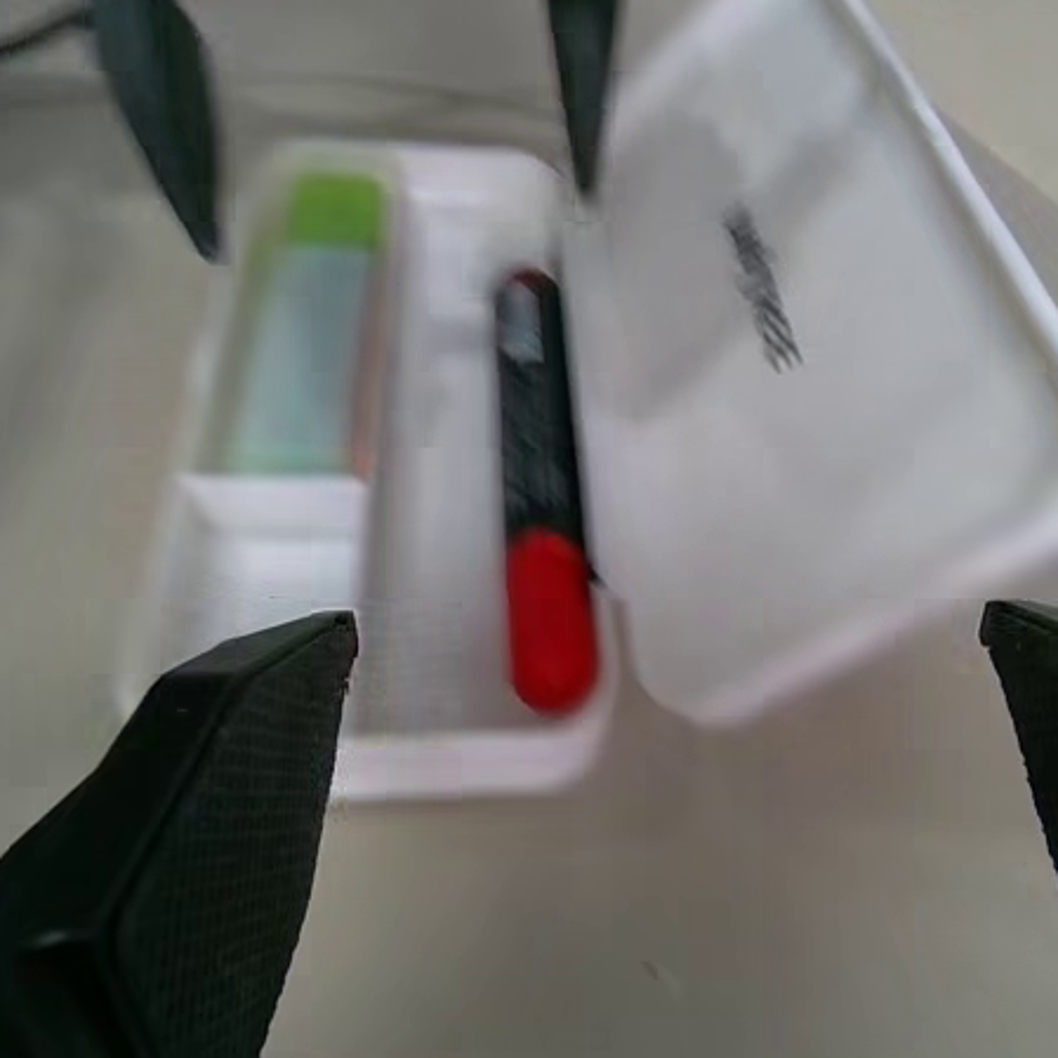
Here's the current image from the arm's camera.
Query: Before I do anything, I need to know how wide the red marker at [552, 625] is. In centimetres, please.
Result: 1.8 centimetres or so.
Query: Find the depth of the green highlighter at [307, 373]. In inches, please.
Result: That's 9.3 inches.
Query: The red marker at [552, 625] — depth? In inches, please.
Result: Roughly 7.9 inches from the viewpoint.
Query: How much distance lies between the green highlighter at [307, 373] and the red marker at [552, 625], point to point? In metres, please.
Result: I get 0.096 metres.
